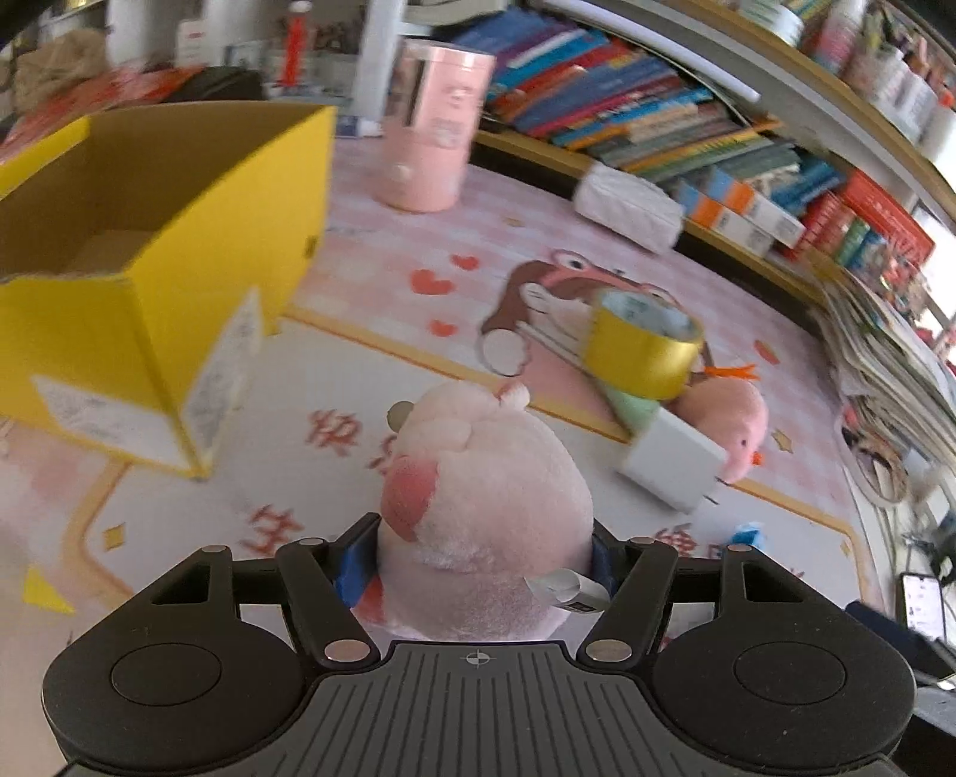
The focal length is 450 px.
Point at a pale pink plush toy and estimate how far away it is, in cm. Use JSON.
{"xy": [484, 479], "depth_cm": 10.8}
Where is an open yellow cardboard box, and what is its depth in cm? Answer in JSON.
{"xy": [150, 251], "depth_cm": 10.6}
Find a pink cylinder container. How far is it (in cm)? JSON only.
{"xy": [434, 126], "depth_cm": 32.4}
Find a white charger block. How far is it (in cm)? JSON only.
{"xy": [673, 461], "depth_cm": 22.9}
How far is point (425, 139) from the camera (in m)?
0.332
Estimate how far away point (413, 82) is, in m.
0.292
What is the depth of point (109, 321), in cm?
10.5
